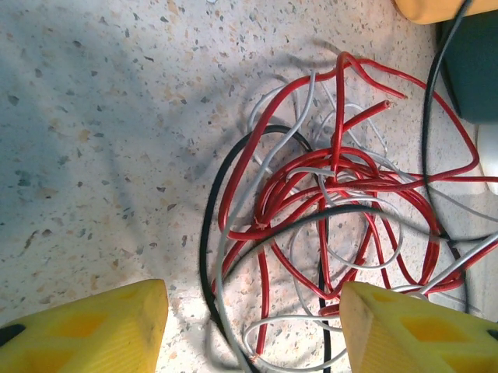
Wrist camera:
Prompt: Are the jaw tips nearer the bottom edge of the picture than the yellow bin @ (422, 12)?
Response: Yes.

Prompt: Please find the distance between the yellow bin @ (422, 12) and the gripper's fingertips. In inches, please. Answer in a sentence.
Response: The fingertips are 8.2 in from the yellow bin.

